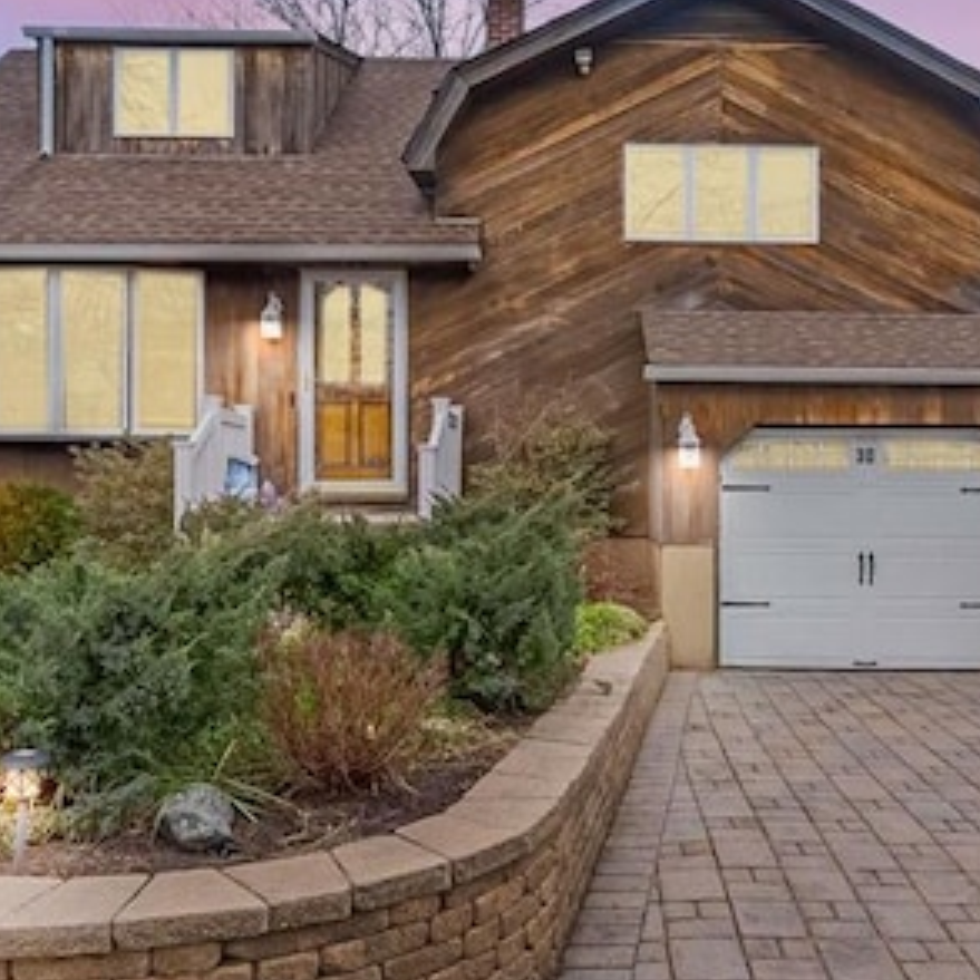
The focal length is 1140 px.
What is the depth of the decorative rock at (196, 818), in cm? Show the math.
Edges: (156, 819), (236, 819)
Physical size ≈ 25.4 cm
Apparent size = 236 − 156 = 80 px
Depth = focal length × physical size ÷ apparent size = 1140 × 25.4 ÷ 80 = 361.9 cm
